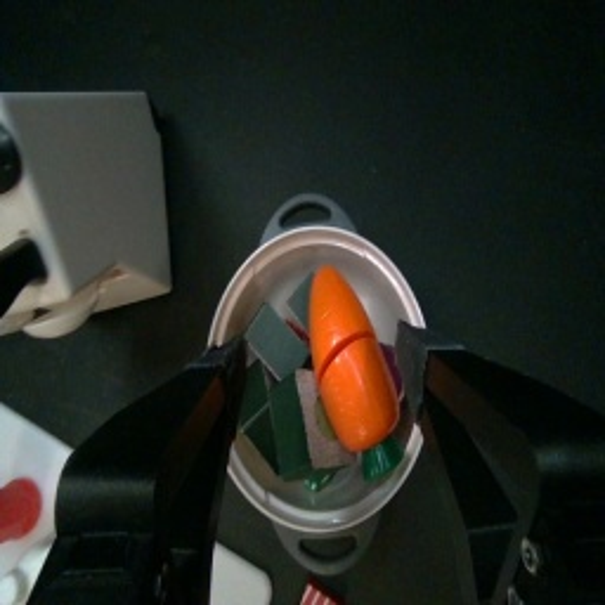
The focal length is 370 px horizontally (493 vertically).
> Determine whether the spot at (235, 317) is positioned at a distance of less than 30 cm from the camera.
Yep.
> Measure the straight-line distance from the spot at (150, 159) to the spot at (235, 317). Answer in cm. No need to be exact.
12 cm.
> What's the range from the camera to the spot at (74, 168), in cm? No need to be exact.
18 cm.
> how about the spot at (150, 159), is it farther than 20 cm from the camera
Yep.
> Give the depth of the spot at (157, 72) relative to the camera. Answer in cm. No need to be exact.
29 cm.
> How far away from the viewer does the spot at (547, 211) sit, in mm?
229 mm.
